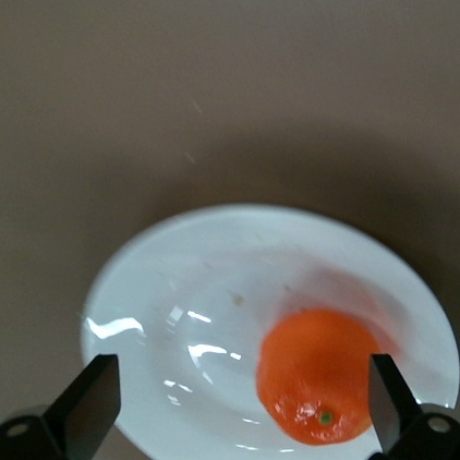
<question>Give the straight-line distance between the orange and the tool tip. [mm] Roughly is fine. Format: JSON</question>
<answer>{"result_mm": 80}</answer>
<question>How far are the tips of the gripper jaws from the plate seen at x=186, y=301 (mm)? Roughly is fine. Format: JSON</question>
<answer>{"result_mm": 117}</answer>
